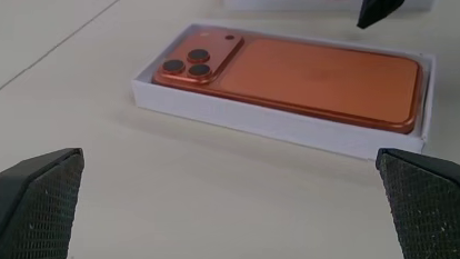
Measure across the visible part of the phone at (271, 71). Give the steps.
Real span ≈ 15.3 cm
Edge pixels: (169, 54), (421, 98)
Span in the image = sqrt((421 - 169)^2 + (98 - 54)^2) = 256 px
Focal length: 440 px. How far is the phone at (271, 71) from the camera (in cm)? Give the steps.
Depth = focal length * real span / span in the image = 440 * 15.3 / 256 = 26.3 cm
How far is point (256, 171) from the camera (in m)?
0.229
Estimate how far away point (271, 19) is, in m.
0.369
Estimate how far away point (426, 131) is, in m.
0.220
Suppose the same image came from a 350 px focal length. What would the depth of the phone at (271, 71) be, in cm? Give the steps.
Depth = focal length * real span / span in the image = 350 * 15.3 / 256 = 20.9 cm
